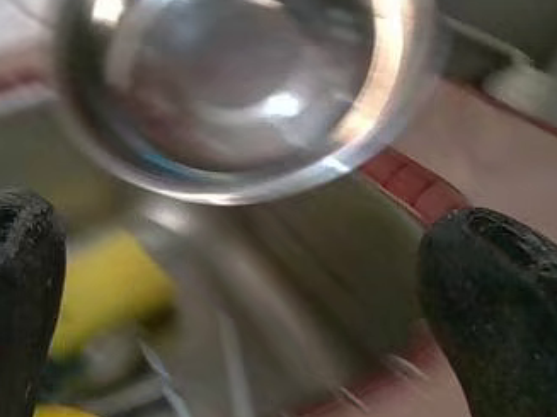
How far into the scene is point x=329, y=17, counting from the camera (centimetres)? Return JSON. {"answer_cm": 26}
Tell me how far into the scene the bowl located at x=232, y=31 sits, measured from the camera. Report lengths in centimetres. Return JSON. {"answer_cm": 27}
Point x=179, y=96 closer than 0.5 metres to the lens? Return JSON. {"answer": true}
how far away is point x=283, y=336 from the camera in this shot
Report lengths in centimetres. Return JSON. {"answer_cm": 43}
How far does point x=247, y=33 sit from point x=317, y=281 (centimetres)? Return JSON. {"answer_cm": 18}
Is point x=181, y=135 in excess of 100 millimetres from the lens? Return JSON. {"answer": true}
